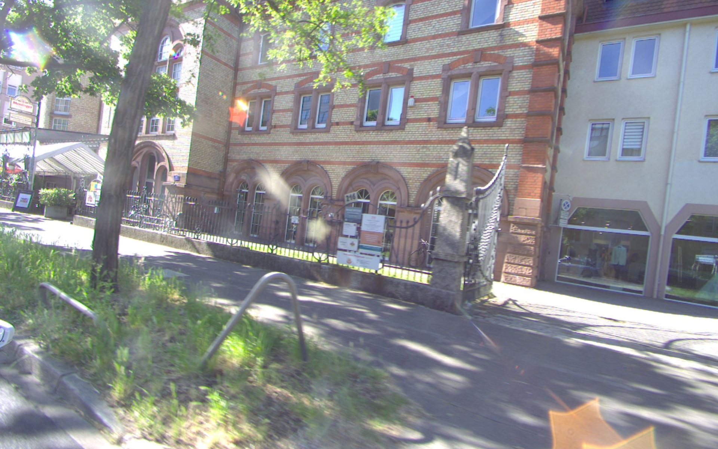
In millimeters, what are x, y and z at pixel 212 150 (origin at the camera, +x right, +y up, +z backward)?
(-7222, 3917, -17976)

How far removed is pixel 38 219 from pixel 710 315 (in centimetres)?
2371

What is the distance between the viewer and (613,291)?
14216 mm

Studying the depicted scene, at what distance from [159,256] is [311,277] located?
398cm

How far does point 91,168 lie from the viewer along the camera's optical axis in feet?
68.1

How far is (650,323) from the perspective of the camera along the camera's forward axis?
7907 millimetres

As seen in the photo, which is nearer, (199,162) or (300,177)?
(300,177)

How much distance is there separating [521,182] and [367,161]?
569 cm

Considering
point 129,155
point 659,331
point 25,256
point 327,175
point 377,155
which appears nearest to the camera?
point 129,155

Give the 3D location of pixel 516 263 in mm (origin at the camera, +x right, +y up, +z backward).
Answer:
(4715, -846, -11185)

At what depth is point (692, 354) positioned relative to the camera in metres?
5.39

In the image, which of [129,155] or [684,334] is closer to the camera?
[129,155]

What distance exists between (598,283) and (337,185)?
11.0 meters

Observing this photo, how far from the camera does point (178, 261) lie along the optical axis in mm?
8538

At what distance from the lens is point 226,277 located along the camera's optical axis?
23.8 ft

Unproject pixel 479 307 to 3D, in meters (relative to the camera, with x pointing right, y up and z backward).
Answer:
(2.30, -1.36, -7.13)

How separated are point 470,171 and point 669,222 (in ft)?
38.1

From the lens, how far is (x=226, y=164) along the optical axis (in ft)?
61.1

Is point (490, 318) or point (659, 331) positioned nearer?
point (490, 318)

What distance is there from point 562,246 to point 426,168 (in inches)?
270

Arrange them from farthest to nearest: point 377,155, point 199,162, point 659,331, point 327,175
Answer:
point 199,162 > point 327,175 > point 377,155 > point 659,331

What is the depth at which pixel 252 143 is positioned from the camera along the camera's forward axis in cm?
1777

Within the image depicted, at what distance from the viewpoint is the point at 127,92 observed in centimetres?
471
